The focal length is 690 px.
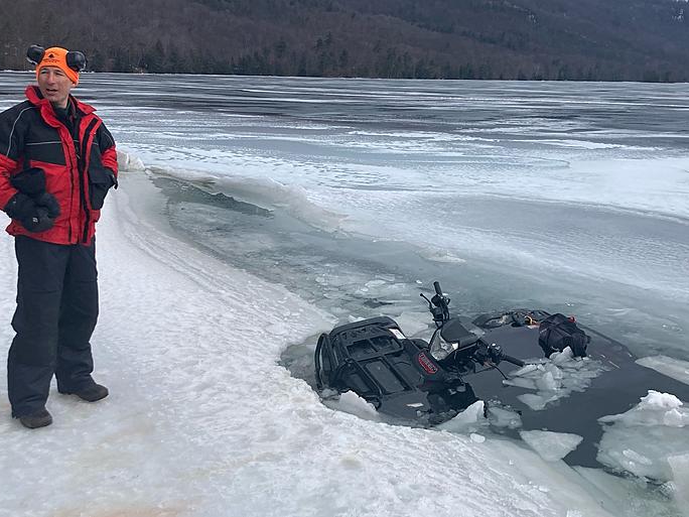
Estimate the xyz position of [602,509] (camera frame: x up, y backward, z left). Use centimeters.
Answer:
(-113, -304, -117)

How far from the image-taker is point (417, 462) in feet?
10.6

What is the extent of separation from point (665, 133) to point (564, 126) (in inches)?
141

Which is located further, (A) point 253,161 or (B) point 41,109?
(A) point 253,161

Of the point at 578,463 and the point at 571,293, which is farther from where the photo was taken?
the point at 571,293

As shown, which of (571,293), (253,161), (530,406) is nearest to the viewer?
(530,406)

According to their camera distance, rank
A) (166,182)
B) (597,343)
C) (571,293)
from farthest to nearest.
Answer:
(166,182) → (571,293) → (597,343)

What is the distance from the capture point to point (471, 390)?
4245 mm

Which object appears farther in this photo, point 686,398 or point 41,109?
point 686,398

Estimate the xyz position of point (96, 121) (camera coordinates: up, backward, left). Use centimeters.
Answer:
(64, -326, 115)

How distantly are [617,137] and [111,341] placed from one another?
18.3 meters

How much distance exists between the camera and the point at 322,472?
309cm

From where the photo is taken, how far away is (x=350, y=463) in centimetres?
317

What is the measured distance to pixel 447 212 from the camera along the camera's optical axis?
937 centimetres

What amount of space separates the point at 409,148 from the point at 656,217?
7.94m

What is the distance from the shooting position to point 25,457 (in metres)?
3.11

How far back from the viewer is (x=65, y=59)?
313 centimetres

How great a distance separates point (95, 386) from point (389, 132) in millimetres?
17363

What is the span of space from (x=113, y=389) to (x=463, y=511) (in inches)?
80.5

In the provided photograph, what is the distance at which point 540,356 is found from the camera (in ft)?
15.3

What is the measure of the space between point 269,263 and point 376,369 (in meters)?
2.92

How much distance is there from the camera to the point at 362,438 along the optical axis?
3.41 meters

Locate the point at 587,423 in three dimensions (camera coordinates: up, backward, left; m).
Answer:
(-0.96, -3.91, -1.41)
